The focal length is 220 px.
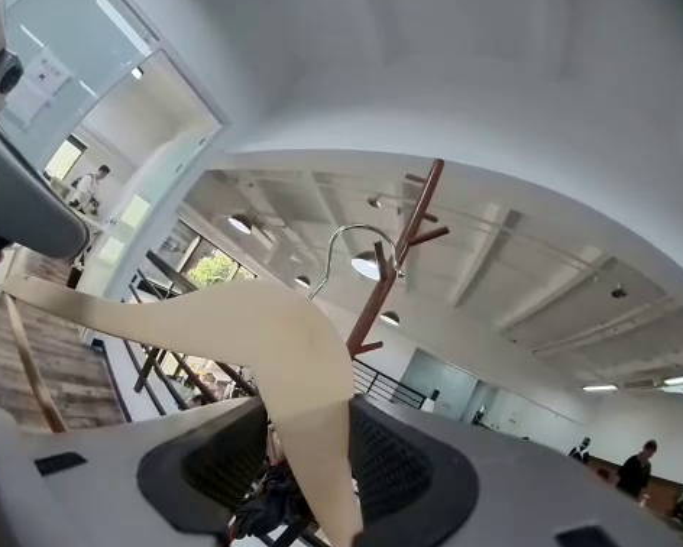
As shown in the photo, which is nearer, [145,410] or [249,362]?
[249,362]

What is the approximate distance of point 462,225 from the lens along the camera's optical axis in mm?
3687

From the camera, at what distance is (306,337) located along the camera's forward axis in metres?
0.11

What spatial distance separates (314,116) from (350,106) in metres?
0.33

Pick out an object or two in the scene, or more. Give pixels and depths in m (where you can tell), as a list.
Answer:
- hanger [262, 336]
- brown coat rack [401, 251]: 0.555 m

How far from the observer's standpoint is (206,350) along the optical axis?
9.9 cm

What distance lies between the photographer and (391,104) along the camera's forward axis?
1.51 meters

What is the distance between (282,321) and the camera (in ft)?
0.36

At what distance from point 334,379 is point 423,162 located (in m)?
1.36

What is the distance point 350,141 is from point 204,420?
1641 millimetres

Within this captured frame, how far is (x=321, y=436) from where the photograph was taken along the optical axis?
9.8cm

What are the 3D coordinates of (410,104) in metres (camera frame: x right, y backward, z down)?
(0.549, -1.452, -1.268)

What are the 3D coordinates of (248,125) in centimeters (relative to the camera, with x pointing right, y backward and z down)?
(-93.8, -199.2, -161.2)

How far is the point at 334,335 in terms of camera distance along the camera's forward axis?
11.1cm

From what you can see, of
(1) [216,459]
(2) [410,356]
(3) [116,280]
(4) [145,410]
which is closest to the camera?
(1) [216,459]

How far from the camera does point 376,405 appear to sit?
0.09 meters

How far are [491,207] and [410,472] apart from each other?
407.4 cm

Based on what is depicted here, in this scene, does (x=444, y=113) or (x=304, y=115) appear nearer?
(x=444, y=113)
